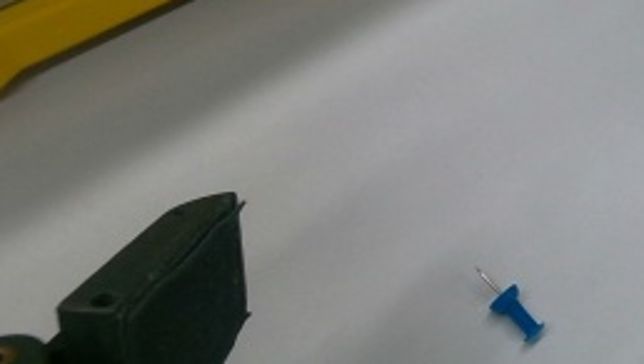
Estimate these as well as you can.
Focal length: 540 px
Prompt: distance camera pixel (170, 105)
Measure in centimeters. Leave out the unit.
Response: 19.2

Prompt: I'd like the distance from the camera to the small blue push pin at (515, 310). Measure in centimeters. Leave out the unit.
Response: 13.1

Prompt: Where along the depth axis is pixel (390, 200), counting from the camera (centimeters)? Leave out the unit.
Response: 15.9

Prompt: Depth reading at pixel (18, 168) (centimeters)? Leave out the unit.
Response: 18.6

